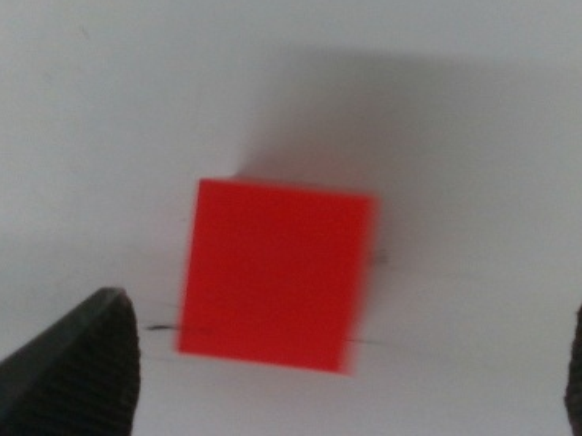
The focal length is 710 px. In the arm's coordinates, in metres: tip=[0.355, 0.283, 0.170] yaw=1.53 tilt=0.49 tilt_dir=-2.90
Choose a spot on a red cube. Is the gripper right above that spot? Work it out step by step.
Red cube: pixel (282, 236)
Going straight down, the gripper lands at: (392, 281)
Gap right in the picture: about -0.026 m
Gap up in the picture: about 0.017 m
Picture right, in the arm's axes = (cos(yaw), sin(yaw)) = (cos(1.53), sin(1.53)) = (0.041, 0.999)
Picture up, in the arm's axes = (-sin(yaw), cos(yaw)) = (-0.999, 0.041)
Move = gap right * picture right + gap up * picture up = -0.026 * (0.041, 0.999) + 0.017 * (-0.999, 0.041) = (-0.018, -0.025) m
Target = tip + move = (0.355, 0.283) + (-0.018, -0.025) = (0.337, 0.258) m
Distance to move = sqrt((-0.018)^2 + (-0.025)^2) = 0.031 m
Lined up (within 0.02 m)? 0.031 >= 0.02, so no
